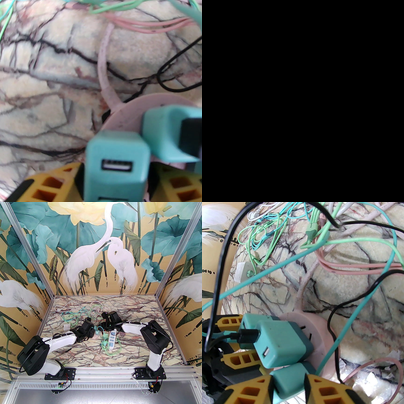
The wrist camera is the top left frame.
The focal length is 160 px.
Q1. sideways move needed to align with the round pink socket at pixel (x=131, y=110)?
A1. right 0.016 m

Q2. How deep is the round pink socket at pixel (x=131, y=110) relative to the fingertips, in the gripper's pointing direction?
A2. 0.026 m

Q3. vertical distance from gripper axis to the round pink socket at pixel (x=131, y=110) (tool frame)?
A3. up 0.024 m

